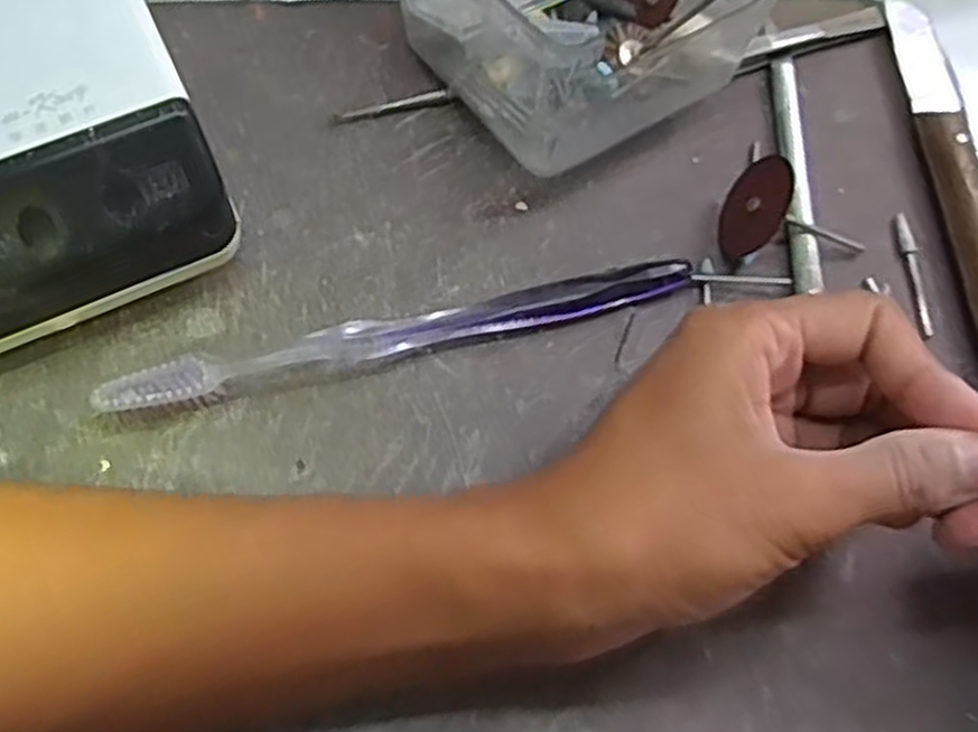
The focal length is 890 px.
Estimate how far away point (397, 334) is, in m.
0.268
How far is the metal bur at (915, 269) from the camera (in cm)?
29.8
